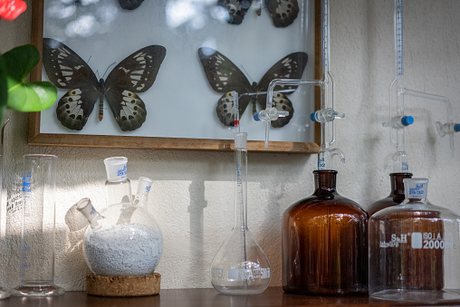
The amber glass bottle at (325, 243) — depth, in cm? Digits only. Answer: 146.4
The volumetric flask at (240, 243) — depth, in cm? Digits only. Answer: 147.8
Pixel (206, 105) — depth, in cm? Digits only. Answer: 157.7
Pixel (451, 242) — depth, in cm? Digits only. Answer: 141.3
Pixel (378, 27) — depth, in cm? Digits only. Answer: 171.4
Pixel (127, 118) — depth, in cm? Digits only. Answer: 153.4
